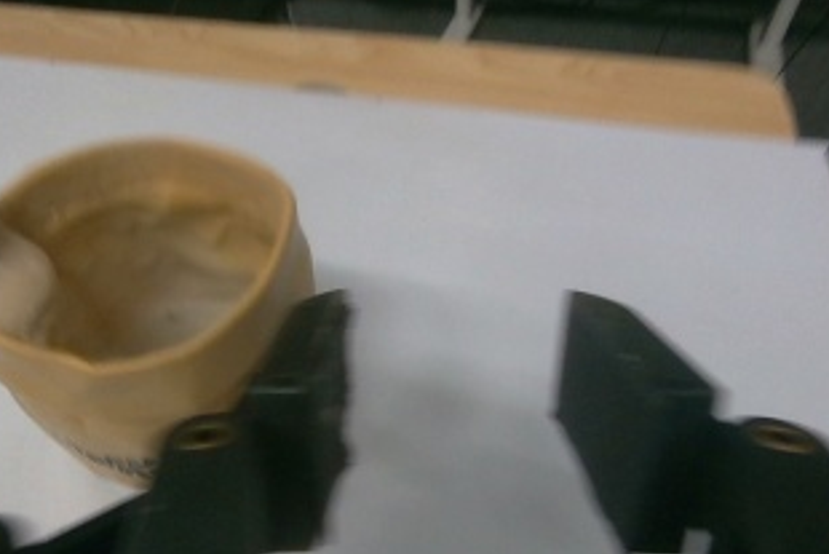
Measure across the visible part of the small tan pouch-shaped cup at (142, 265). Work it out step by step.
Actual span ≈ 7.5 cm
Edge pixels: (29, 412), (231, 152)
Span in pixels = √((231 − 29)² + (412 − 152)²) = 329 px
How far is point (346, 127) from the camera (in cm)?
27.7
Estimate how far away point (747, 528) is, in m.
0.059
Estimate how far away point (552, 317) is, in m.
0.199
